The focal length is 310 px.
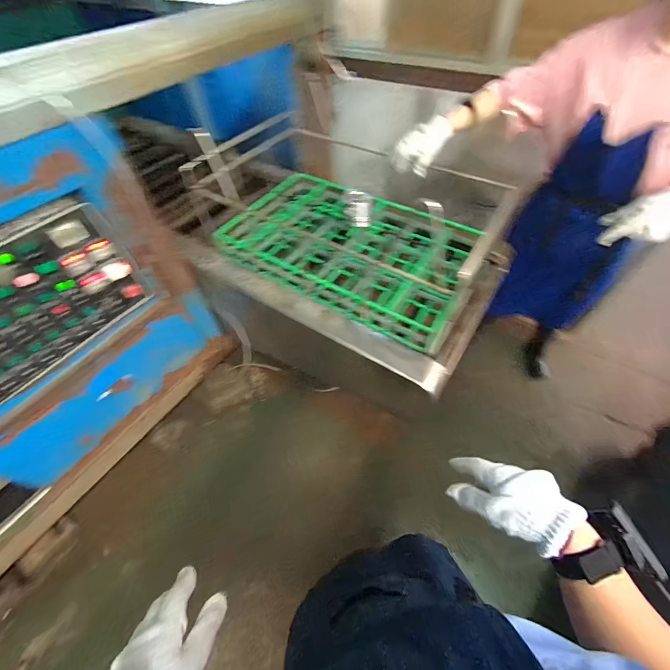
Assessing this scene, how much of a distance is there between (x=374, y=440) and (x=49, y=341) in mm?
1191

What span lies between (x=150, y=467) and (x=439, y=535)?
1217 mm

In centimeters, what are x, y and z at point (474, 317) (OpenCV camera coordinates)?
(49.0, -6.2, 108.8)

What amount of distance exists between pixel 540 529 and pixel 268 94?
5.385 feet

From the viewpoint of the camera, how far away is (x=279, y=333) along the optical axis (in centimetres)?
128.3

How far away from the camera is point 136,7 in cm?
133.5

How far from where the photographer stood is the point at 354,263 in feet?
3.475

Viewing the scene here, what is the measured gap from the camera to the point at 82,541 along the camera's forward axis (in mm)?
1197

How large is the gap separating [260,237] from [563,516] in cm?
108.9

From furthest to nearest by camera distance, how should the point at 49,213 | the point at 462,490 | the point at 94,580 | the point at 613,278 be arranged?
the point at 613,278 > the point at 94,580 > the point at 49,213 > the point at 462,490

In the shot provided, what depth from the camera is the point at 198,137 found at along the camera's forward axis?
0.757 m

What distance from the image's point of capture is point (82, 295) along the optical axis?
854 mm

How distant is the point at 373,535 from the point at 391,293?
3.284 ft

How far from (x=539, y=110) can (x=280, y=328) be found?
3.570ft

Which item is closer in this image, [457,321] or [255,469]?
[457,321]

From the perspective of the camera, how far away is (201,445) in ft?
4.614

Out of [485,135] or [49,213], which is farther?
[485,135]

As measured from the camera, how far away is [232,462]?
140.1cm

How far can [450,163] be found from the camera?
123.1cm

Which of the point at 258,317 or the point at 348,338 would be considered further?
the point at 258,317

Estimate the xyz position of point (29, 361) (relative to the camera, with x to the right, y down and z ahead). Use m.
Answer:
(-0.795, 0.070, 0.805)

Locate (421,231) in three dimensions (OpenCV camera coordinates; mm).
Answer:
(297, -355, 1059)

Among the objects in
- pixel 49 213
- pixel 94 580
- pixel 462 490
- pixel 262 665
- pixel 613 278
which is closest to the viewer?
pixel 462 490
